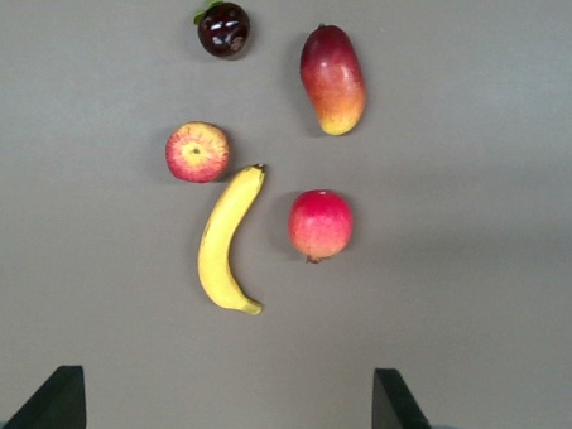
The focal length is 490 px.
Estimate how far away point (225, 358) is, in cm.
65.9
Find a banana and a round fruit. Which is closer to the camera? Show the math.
Banana: at (220, 284), depth ~ 60.8 cm
Round fruit: at (222, 25), depth ~ 54.4 cm
Comparison: 54.4 < 60.8
Answer: round fruit
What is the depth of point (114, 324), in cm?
65.8
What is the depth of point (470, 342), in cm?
64.0
